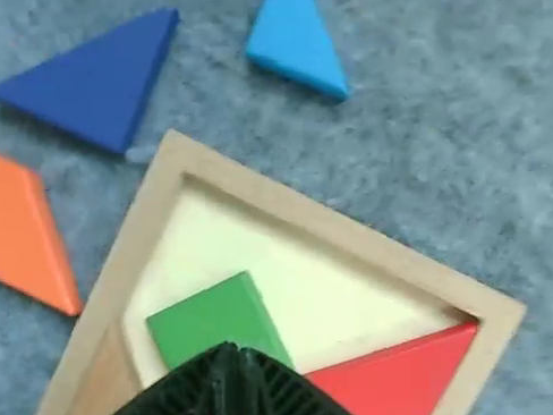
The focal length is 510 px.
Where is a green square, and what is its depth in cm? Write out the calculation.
Position in the image: (209, 313)
Edge pixels: (166, 366), (271, 317)
Apparent span = √((271 - 166)² + (366 - 317)²) = 116 px
Physical span ≈ 3.6 cm
Distance = focal length × physical span / apparent span = 510 × 3.6 / 116 = 15.8 cm
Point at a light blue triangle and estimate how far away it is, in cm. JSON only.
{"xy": [294, 40], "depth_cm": 14.9}
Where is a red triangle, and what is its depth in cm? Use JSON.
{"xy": [402, 381], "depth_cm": 15.4}
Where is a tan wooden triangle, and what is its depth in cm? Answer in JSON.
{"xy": [101, 394], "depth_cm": 16.2}
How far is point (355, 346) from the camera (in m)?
0.161
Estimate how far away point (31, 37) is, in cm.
16.3
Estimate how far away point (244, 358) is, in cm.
11.8
